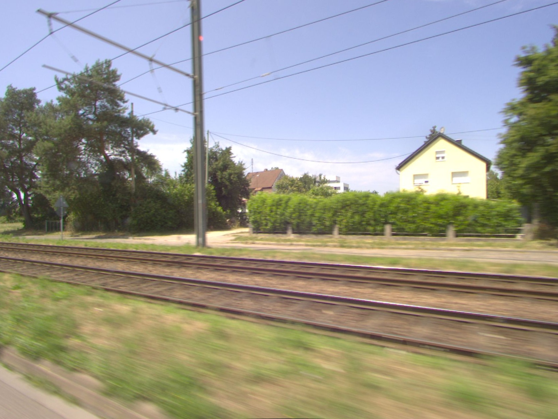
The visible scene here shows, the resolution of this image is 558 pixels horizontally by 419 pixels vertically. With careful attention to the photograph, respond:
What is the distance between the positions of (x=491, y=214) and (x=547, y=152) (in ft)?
11.7

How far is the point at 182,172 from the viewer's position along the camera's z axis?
4178cm

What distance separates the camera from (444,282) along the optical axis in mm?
7016

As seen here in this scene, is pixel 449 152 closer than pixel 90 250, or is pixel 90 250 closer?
pixel 90 250

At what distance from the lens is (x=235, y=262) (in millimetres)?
11968

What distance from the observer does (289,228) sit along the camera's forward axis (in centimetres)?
2198

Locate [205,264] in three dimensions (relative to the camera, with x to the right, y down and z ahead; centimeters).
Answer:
(-234, 169, 1087)

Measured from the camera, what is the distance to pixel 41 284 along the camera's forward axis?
19.2ft

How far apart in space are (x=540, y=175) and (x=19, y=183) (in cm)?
4530

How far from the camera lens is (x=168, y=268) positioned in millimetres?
10455

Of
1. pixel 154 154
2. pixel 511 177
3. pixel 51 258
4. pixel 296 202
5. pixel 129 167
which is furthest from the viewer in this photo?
pixel 154 154

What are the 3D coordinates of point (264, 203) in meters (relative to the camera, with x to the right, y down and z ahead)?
(-0.99, -0.41, 23.10)

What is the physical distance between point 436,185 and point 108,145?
37848 millimetres

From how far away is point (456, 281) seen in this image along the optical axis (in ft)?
25.9

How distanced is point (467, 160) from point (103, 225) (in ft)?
136

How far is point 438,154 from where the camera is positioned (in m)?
43.3

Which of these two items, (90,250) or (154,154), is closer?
(90,250)

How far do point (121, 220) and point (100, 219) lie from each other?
4296mm

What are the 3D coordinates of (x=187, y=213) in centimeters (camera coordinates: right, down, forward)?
(-930, 37, 3494)

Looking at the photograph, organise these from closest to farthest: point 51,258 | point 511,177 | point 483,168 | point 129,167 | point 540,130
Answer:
point 51,258
point 540,130
point 511,177
point 129,167
point 483,168

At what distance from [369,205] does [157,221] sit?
20.1 m

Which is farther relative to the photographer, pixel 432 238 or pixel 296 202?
pixel 296 202

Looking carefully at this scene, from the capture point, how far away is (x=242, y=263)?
11593 millimetres
